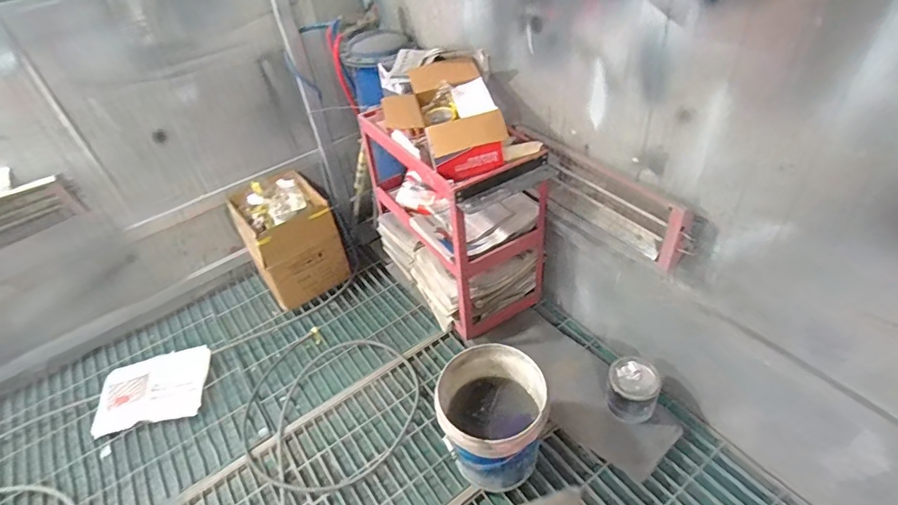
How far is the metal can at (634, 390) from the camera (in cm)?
153.0
